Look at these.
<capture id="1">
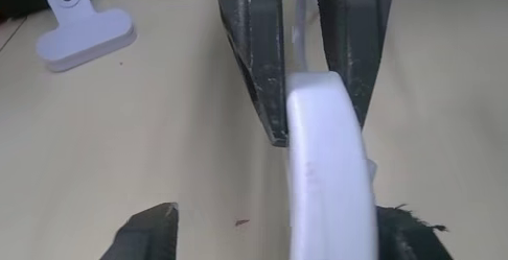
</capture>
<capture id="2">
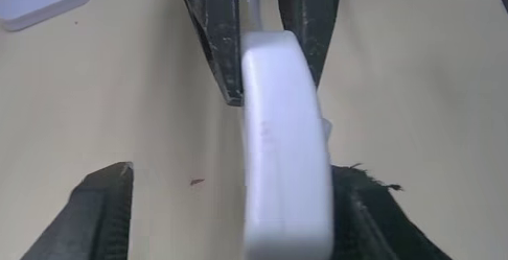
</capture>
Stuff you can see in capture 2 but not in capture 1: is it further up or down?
down
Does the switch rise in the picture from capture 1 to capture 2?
yes
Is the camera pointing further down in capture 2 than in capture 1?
yes
